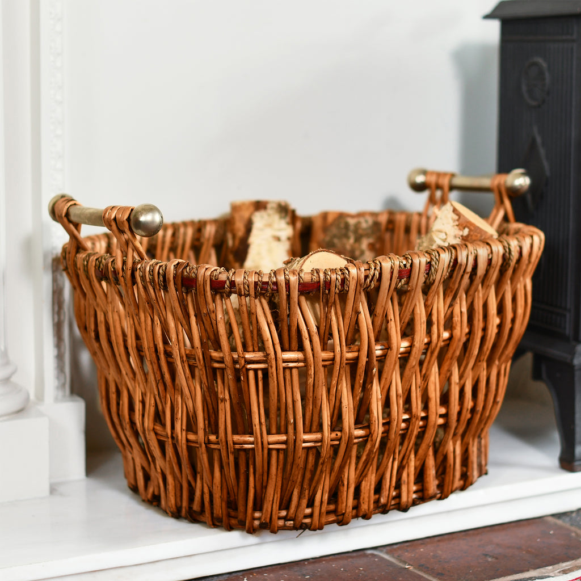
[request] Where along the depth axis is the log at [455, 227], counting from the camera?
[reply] 1.35 m
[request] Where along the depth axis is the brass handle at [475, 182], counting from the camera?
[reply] 1.51 m
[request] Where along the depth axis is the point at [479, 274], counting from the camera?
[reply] 1.24 m
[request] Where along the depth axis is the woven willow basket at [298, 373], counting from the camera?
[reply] 1.21 m
